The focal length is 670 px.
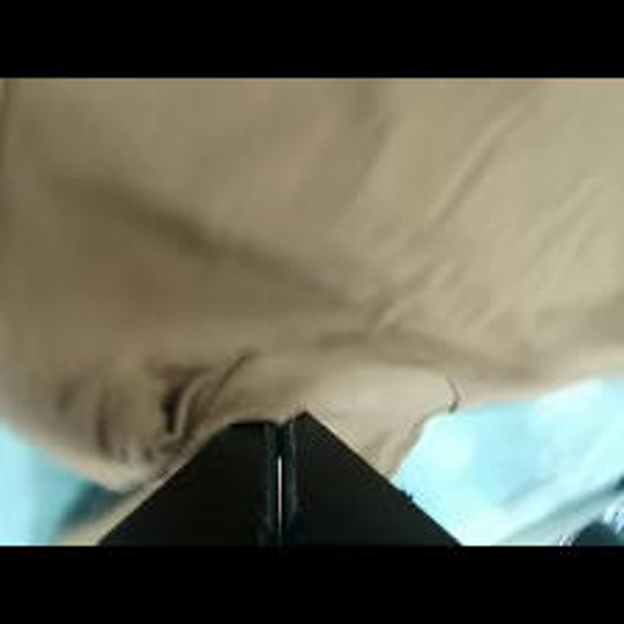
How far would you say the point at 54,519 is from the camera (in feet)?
0.69

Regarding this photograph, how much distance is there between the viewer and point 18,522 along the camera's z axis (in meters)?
0.20

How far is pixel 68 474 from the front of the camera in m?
0.20

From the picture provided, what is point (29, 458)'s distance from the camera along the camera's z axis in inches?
7.54

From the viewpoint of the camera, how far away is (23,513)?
0.658ft

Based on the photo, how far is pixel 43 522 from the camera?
0.678 feet

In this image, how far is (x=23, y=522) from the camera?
0.20 metres
